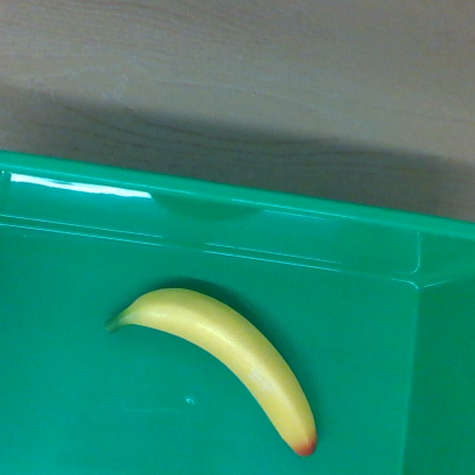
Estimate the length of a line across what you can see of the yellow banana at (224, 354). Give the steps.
Actual span: about 15.3 cm
Opposite edges: (138, 298), (311, 411)
Span in pixels = sqrt((311 - 138)^2 + (411 - 298)^2) = 207 px
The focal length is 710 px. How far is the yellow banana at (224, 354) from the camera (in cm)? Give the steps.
Distance from the camera = focal length * actual span / span in pixels = 710 * 15.3 / 207 = 52.5 cm
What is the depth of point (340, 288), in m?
0.565
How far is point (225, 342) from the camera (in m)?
0.517
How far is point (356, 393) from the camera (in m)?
0.558
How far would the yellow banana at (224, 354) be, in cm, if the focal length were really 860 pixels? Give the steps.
Distance from the camera = focal length * actual span / span in pixels = 860 * 15.3 / 207 = 63.6 cm
